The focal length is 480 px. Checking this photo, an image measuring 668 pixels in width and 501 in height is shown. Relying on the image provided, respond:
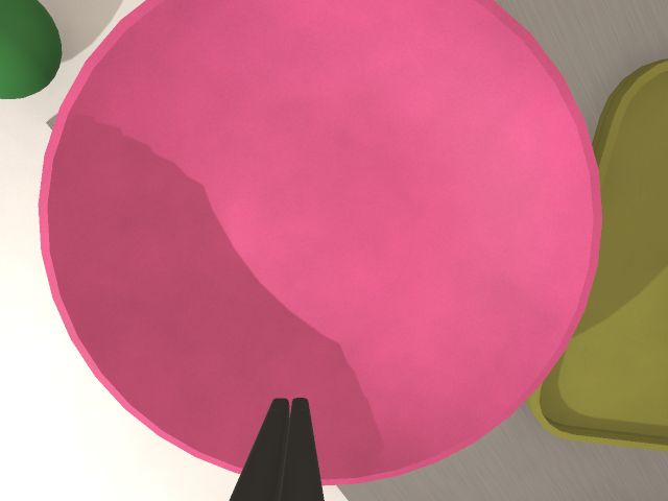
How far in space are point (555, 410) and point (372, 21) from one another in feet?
0.64

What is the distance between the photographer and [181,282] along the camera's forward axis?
205 millimetres

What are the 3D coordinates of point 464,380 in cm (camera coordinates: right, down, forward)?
(5.5, 5.4, 20.2)

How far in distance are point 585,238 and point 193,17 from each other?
151 millimetres

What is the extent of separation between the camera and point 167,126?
181mm

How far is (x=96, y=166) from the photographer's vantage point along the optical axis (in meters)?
0.17

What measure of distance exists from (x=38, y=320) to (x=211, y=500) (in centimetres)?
12.6

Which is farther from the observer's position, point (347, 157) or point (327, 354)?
point (327, 354)

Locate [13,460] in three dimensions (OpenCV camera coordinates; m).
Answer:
(-0.162, 0.106, 0.244)

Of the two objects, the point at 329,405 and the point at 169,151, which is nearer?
the point at 169,151

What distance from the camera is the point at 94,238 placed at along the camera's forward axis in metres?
0.18

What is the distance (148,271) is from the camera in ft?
0.65

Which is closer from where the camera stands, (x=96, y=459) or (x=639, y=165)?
(x=639, y=165)

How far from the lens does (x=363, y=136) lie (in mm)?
193

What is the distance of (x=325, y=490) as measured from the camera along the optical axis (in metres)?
0.25

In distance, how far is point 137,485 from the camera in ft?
0.82

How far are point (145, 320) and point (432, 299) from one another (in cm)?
12.1
